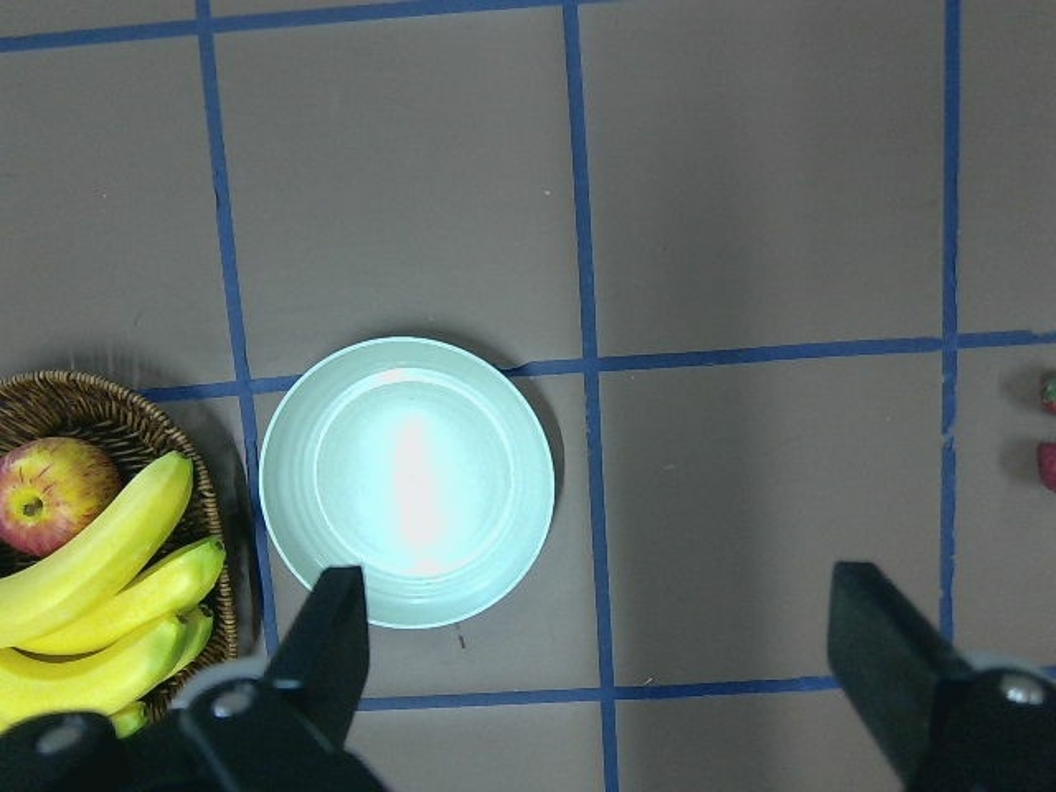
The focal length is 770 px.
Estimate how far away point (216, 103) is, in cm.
50.5
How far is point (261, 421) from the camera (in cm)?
53.3
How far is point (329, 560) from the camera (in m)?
0.532
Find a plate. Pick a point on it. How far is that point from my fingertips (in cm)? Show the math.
Where the fingertips would meet: at (596, 580), depth ~ 15.9 cm
Plate: at (408, 462), depth ~ 52.8 cm
Forward = object depth - fingertip depth = 52.8 - 15.9 = 36.9 cm
Right of the fingertips ~ -10.2 cm
Down from the fingertips ~ 0.9 cm
Total distance = sqrt(forward**2 + right**2 + down**2) = sqrt(36.9**2 + (-10.2)**2 + 0.9**2) = 38.3 cm
